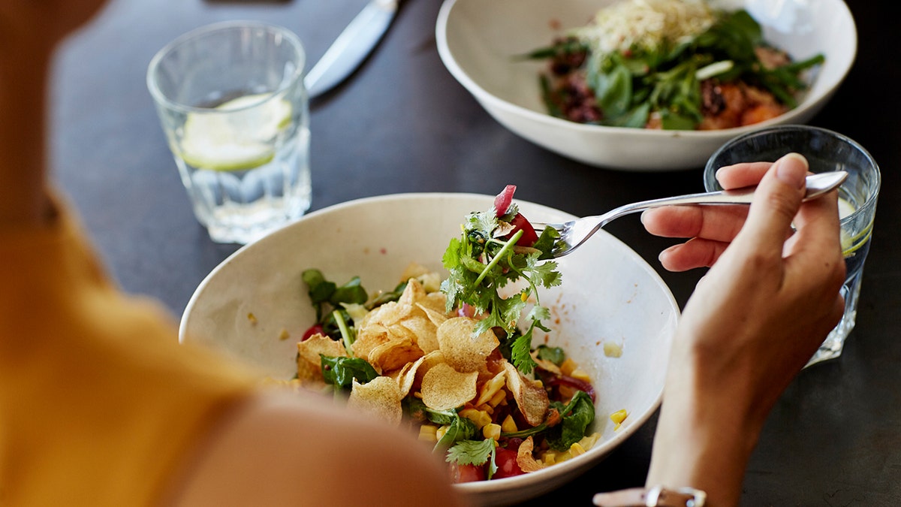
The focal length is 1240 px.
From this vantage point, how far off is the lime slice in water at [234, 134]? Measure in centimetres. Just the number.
67.5
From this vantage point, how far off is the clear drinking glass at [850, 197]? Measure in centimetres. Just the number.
58.0
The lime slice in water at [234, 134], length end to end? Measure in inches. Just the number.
2.5
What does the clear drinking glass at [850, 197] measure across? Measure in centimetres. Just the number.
8.1
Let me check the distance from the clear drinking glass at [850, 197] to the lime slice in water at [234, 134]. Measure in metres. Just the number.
0.321
